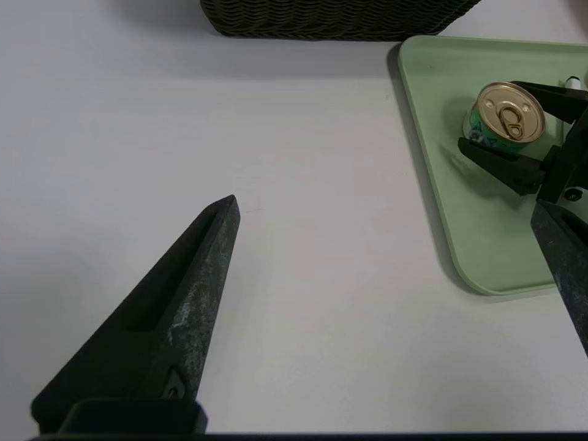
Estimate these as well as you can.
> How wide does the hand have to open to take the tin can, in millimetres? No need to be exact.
68 mm
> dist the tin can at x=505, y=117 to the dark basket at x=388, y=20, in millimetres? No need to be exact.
142 mm
